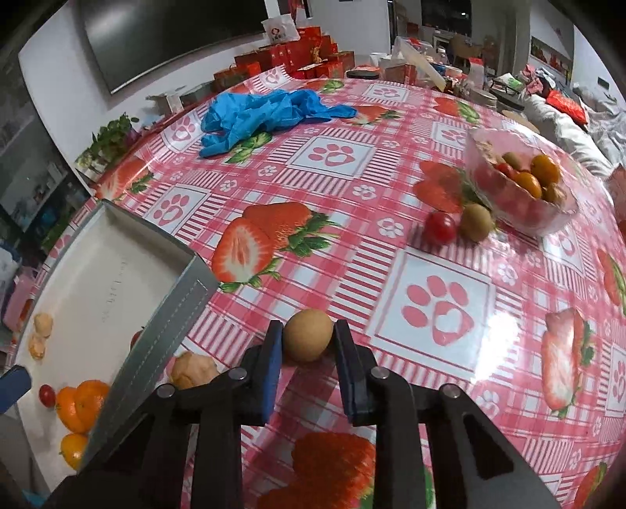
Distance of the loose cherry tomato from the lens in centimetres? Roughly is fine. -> The loose cherry tomato lies at roughly 14 centimeters from the camera.
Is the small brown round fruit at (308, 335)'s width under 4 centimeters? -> Yep.
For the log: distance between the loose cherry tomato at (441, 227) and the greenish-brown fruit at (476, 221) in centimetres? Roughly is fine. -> distance from the loose cherry tomato to the greenish-brown fruit at (476, 221) is roughly 3 centimeters
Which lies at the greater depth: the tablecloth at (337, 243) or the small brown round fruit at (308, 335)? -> Between the tablecloth and the small brown round fruit at (308, 335), the greater distance from the camera belongs to the tablecloth.
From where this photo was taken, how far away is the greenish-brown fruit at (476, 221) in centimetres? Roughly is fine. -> The greenish-brown fruit at (476, 221) lies at roughly 13 centimeters from the camera.
